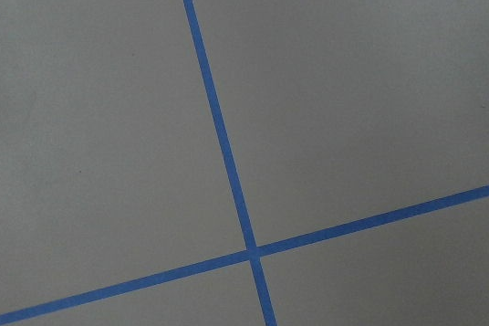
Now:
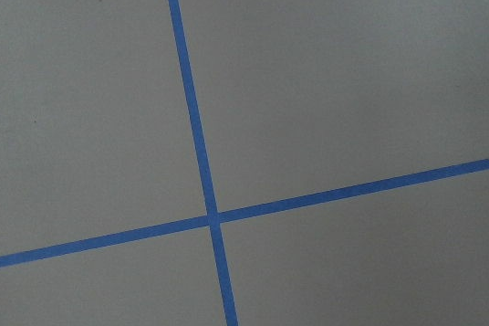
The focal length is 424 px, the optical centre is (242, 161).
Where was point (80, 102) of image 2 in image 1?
[121, 150]
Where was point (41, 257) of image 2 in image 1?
[93, 300]
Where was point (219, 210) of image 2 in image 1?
[258, 244]
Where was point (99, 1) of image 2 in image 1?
[133, 55]
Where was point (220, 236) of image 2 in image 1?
[260, 270]
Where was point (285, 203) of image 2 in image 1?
[321, 233]
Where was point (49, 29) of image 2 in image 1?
[89, 85]
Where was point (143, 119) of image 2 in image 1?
[180, 161]
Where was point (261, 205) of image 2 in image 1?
[298, 237]
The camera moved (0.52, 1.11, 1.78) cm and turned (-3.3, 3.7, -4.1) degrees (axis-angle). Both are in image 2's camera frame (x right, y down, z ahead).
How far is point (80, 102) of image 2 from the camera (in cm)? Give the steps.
Same point in image 1: (121, 150)
Lens distortion: small
With the camera's turn undone = (121, 150) rotated by (3.3, -3.7, 4.1) degrees = (92, 115)
Disparity in y = 115 − 102 = 13 px
Pixels from centre = 115 − 161 = -46 px
Depth = (focal length × move down − pixels from centre × move ahead) ÷ disparity = (424 × 1.11 − (-46) × 1.78) ÷ 13 = (470.64 − (-81.88)) ÷ 13 = 552.52 ÷ 13 = 42.5 cm
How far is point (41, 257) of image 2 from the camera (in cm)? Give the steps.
Same point in image 1: (93, 300)
Lens distortion: small
With the camera's turn undone = (93, 300) rotated by (3.3, -3.7, 4.1) degrees = (55, 265)
Disparity in x = 55 − 41 = 14 px
Pixels from centre = 55 − 242 = -187 px
Depth = (focal length × move right − pixels from centre × move ahead) ÷ disparity = (424 × 0.52 − (-187) × 1.78) ÷ 14 = (220.48 − (-332.86)) ÷ 14 = 553.34 ÷ 14 = 39.5 cm
